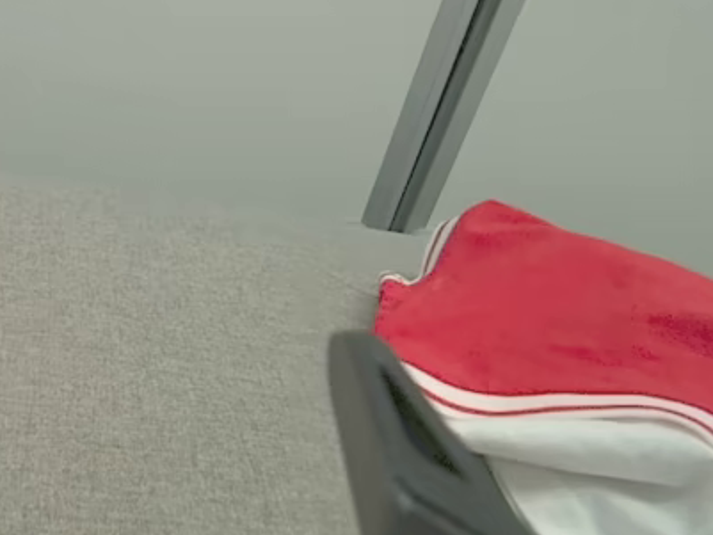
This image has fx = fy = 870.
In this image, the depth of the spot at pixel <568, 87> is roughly 0.798m.
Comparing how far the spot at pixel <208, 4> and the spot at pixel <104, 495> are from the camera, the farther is the spot at pixel <208, 4>.
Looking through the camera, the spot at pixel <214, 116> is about 0.723m away.
